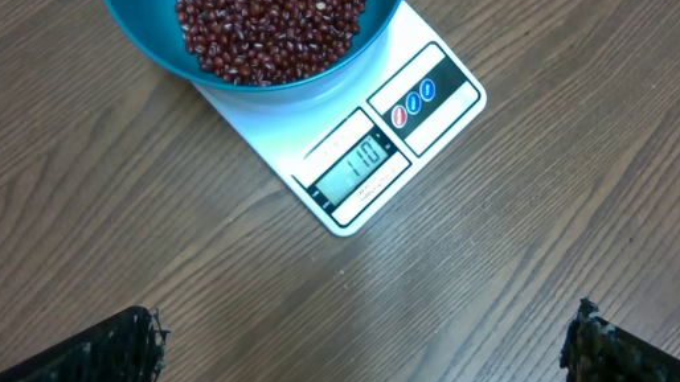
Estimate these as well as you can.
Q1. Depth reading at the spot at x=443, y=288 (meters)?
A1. 0.309 m

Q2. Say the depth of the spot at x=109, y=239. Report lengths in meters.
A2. 0.311 m

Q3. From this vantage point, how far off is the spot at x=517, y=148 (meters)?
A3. 0.319 m

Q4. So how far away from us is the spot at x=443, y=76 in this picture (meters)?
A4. 0.304 m

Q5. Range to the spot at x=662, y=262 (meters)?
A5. 0.311 m

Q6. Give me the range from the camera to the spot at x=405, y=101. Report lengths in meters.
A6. 0.301 m

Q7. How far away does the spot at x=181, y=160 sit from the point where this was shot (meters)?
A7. 0.316 m

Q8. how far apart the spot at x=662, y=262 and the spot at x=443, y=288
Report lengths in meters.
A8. 0.171 m

